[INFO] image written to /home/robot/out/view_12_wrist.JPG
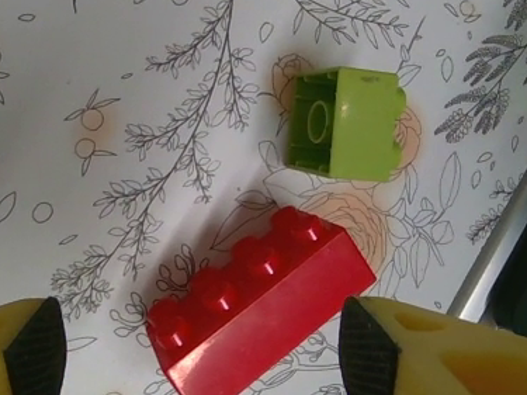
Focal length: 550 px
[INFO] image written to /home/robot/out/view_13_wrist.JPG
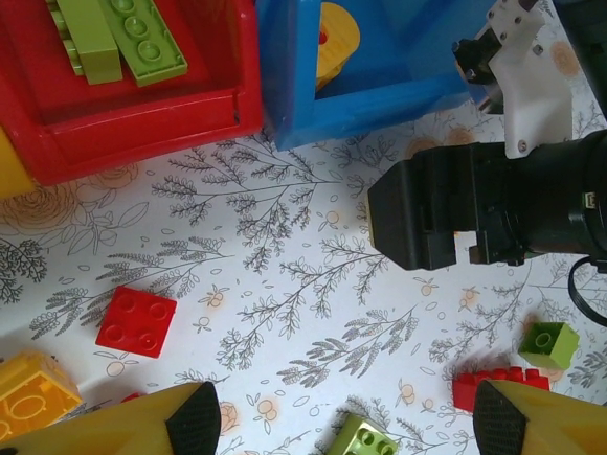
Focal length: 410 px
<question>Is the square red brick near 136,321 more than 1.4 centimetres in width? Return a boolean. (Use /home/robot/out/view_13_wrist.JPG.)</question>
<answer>true</answer>
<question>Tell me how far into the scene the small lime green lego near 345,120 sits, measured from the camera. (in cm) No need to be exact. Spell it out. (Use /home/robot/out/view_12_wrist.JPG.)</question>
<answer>fifteen centimetres</answer>
